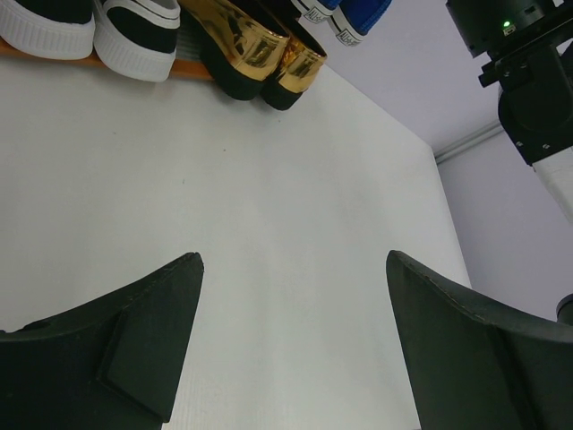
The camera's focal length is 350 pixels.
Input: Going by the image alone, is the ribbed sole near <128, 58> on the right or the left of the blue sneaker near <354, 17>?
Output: left
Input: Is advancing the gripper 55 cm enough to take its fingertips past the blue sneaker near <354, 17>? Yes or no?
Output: yes
